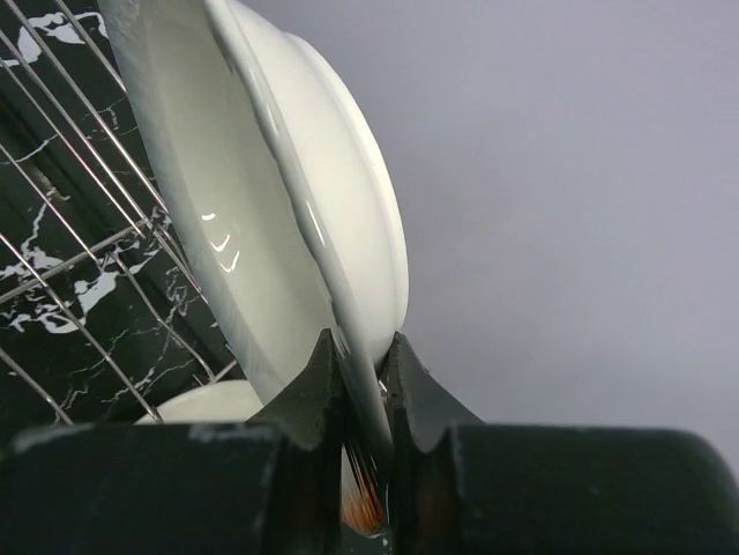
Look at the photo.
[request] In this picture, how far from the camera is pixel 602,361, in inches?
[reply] 13.9 inches, roughly.
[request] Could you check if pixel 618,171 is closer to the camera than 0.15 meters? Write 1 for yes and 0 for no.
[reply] 0
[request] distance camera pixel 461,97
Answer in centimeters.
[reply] Roughly 28.3 centimeters from the viewpoint.
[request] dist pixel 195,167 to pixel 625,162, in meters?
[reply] It's about 0.230 meters.
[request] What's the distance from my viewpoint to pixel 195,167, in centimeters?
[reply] About 18.6 centimeters from the camera.
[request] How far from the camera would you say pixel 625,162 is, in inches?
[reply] It's 10.1 inches away.
